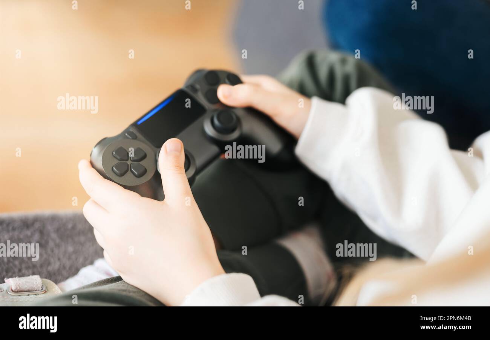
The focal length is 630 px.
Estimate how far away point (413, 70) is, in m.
0.67
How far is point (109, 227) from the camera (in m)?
0.39
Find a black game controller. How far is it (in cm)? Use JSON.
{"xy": [193, 131], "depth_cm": 45.6}
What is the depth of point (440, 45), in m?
0.65
